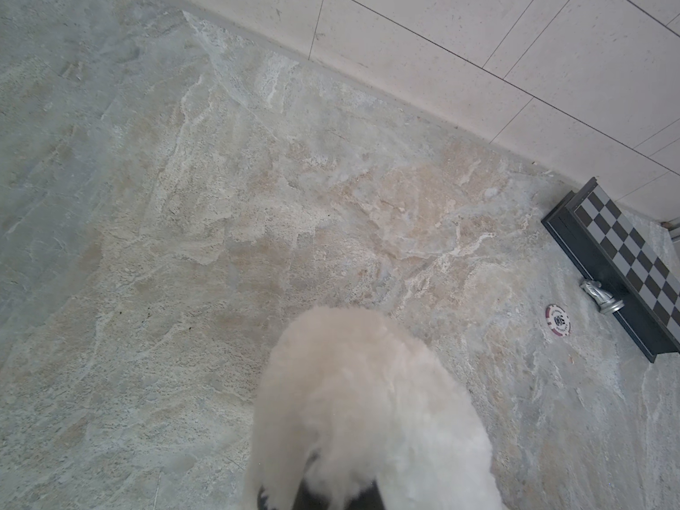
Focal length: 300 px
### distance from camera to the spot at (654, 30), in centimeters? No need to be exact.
39 centimeters.

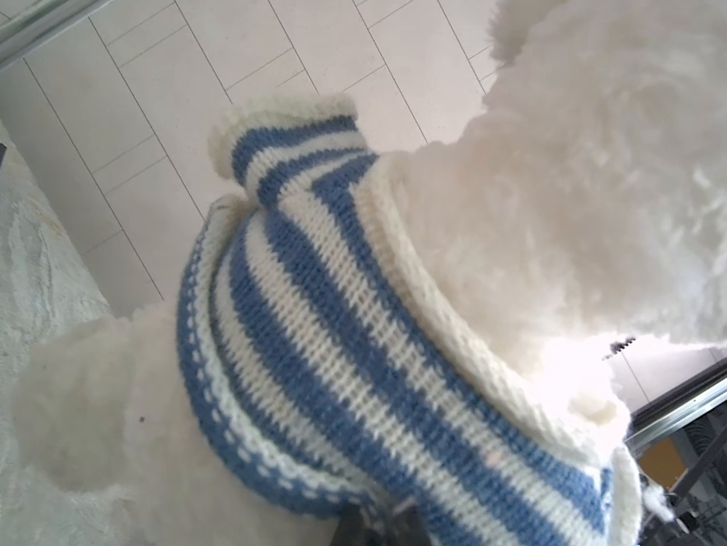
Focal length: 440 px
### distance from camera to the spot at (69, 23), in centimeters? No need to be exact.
71 centimeters.

